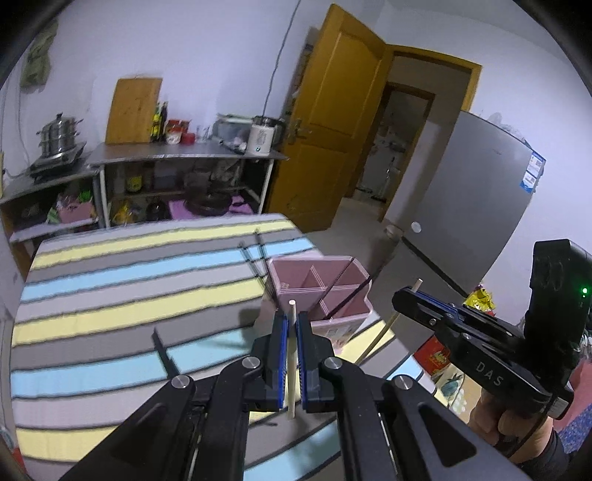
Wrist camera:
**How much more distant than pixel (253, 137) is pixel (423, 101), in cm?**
Roughly 98.9 cm farther from the camera.

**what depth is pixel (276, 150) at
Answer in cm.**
142.1 cm or so.

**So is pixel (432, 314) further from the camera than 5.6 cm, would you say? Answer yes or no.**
yes

